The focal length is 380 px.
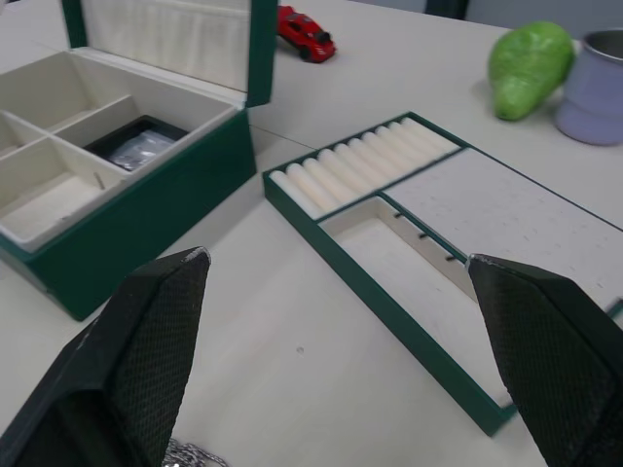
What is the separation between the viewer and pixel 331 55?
47.3cm

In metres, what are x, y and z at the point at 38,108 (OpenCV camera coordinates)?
(-0.247, -0.113, 0.341)

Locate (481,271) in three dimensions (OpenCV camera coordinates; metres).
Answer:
(0.044, 0.010, 0.098)

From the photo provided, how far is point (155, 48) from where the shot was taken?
328mm

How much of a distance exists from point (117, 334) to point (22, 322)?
0.222 meters

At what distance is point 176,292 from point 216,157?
20.6 cm

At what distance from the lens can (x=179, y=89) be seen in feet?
0.978

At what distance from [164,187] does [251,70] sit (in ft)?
0.338

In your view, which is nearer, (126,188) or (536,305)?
(536,305)

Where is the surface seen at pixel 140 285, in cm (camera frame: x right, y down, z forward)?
(-3.1, 1.0, 7.0)

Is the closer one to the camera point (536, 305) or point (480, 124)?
point (536, 305)

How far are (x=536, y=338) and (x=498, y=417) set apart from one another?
11.7cm

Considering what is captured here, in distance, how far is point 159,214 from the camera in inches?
9.62

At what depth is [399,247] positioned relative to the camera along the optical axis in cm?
25.6

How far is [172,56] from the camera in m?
0.323

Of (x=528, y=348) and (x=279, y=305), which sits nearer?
(x=528, y=348)

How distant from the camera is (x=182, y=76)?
31.8 cm

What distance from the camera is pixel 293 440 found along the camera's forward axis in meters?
0.177

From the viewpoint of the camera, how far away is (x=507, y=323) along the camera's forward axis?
84 millimetres

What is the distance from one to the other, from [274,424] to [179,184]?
6.16 inches

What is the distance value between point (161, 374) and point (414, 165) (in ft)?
0.834

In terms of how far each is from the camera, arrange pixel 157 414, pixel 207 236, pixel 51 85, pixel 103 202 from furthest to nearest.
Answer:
pixel 51 85, pixel 207 236, pixel 103 202, pixel 157 414

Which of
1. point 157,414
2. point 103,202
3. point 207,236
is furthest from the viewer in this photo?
point 207,236
